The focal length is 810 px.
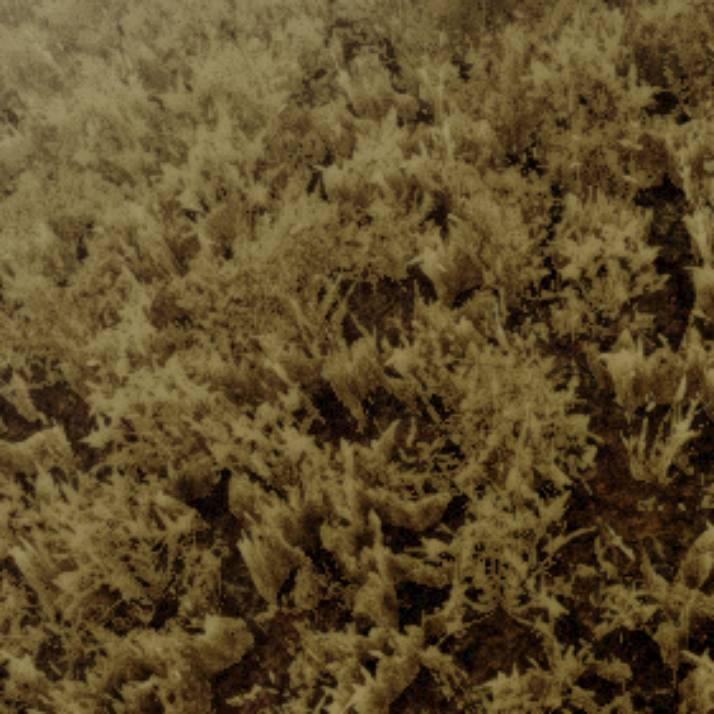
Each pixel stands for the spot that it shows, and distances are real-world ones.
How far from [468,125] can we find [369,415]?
1.61m

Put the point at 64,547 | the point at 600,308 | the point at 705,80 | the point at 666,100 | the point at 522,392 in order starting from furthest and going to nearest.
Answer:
1. the point at 666,100
2. the point at 705,80
3. the point at 600,308
4. the point at 64,547
5. the point at 522,392

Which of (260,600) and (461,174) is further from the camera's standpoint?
(461,174)

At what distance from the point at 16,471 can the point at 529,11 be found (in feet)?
11.7

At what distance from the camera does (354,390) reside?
346 centimetres

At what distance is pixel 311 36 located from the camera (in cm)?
508

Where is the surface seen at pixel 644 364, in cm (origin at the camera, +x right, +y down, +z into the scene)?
(110, 2, 305)

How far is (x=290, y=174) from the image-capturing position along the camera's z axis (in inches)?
177

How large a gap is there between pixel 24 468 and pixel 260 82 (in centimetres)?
222

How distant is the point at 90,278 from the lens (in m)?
3.78

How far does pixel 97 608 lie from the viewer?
3.07 m

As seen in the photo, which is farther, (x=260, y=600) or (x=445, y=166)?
(x=445, y=166)

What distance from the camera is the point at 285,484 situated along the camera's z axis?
10.6 ft

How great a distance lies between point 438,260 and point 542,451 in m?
1.21

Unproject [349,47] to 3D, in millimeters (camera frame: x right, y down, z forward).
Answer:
(-42, -2164, 5479)

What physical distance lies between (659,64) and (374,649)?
3.47 meters

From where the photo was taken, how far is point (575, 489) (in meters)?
3.05

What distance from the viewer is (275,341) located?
3.41 metres

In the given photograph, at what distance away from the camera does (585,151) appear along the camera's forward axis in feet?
11.7

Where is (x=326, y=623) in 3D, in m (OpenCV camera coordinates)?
(-0.10, 0.91, 2.90)

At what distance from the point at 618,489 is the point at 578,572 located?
37cm

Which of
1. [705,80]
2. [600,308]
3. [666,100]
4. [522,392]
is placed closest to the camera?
[522,392]

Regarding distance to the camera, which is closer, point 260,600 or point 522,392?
point 522,392
